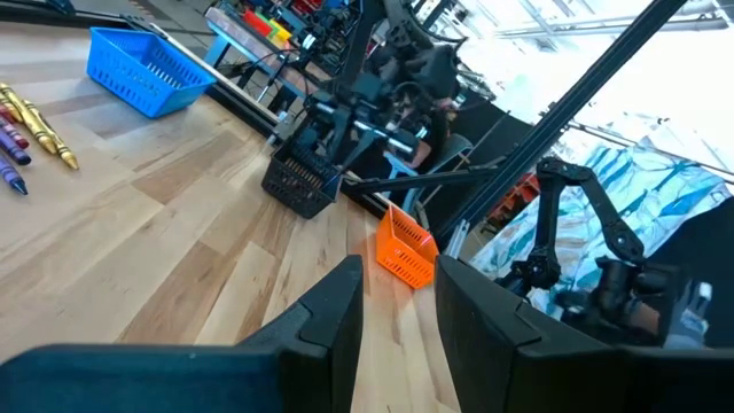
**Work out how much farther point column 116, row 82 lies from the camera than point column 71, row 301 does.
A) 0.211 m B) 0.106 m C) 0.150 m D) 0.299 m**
A

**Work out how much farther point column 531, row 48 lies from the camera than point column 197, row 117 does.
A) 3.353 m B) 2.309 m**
A

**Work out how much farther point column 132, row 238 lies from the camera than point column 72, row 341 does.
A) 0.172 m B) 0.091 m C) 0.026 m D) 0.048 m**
B

